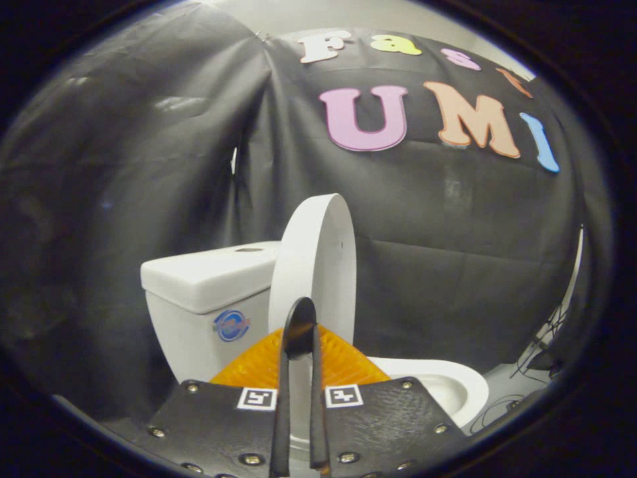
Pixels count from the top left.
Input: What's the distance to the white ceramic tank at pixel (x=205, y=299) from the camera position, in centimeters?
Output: 16.5 cm
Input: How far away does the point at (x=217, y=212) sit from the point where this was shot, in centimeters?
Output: 60.1 cm
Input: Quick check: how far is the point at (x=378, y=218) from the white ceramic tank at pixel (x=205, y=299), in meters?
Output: 0.622 m
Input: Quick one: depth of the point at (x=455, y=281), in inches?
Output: 23.8 in
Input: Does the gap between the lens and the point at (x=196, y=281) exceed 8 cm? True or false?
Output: true
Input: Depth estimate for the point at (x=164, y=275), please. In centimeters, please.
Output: 17.2 cm
